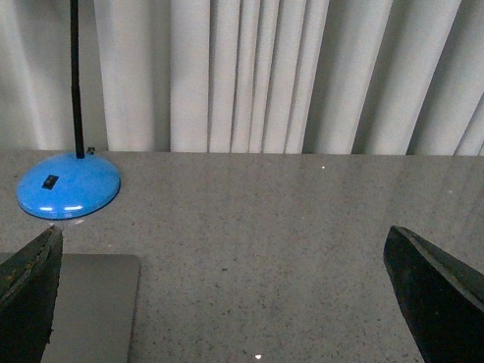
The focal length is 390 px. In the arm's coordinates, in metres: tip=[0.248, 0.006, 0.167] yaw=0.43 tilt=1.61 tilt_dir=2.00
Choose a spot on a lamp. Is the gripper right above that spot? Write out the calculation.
Lamp: pixel (69, 186)
Going straight down, the gripper lands: below the picture
Gap right in the picture ≈ -0.163 m
Gap up in the picture ≈ 0.349 m
Picture right, in the arm's axes = (cos(yaw), sin(yaw)) = (cos(0.43), sin(0.43)) = (0.909, 0.417)
Picture up, in the arm's axes = (-sin(yaw), cos(yaw)) = (-0.417, 0.909)
Move = gap right * picture right + gap up * picture up = -0.163 * (0.909, 0.417) + 0.349 * (-0.417, 0.909) = (-0.294, 0.249) m
Target = tip + move = (0.248, 0.006) + (-0.294, 0.249) = (-0.046, 0.255) m
Distance to move = sqrt((-0.294)^2 + 0.249^2) = 0.385 m
Lined up (within 0.02 m)? 0.385 >= 0.02, so no
